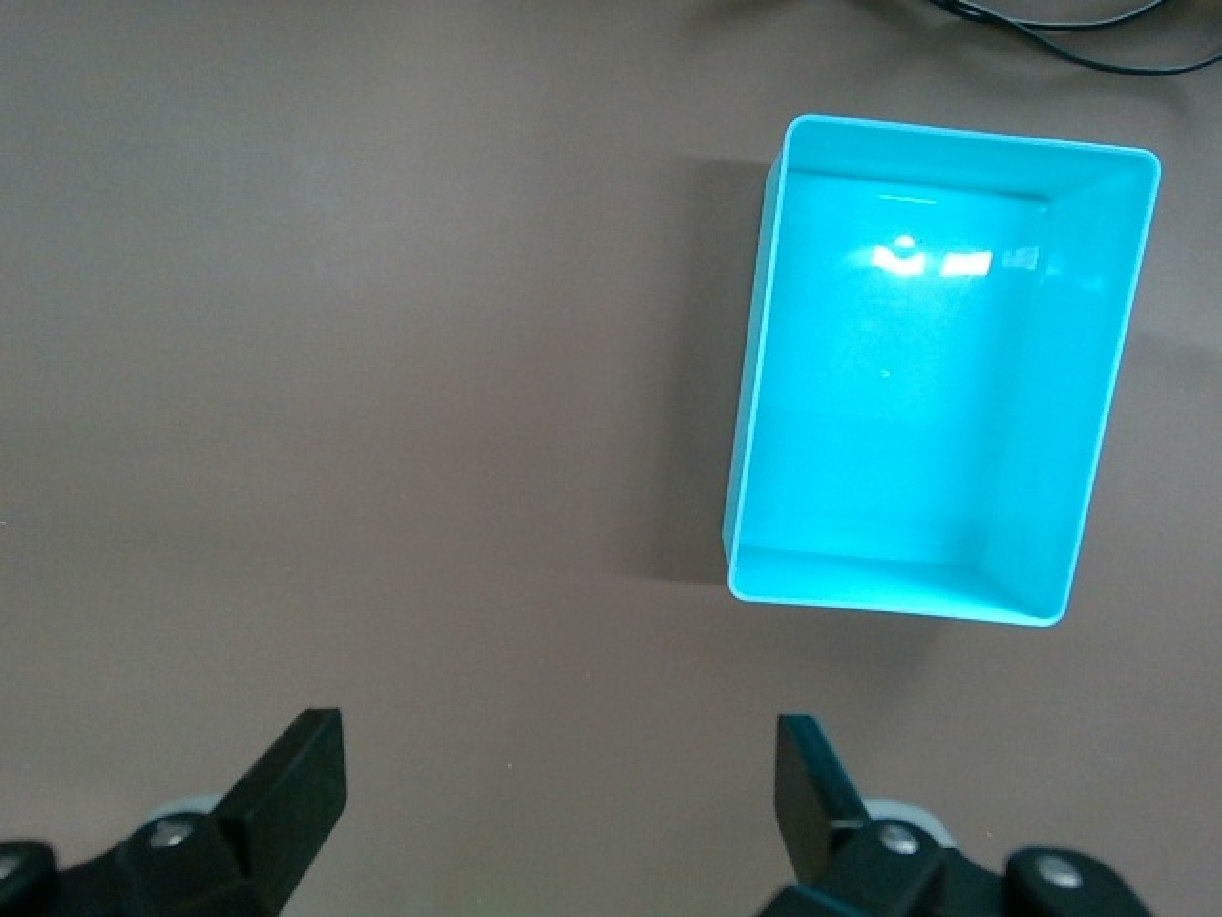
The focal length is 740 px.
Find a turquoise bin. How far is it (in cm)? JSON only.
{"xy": [948, 272], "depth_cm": 57.2}
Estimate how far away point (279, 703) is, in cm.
63.8
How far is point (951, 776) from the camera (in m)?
0.649
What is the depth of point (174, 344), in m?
0.583
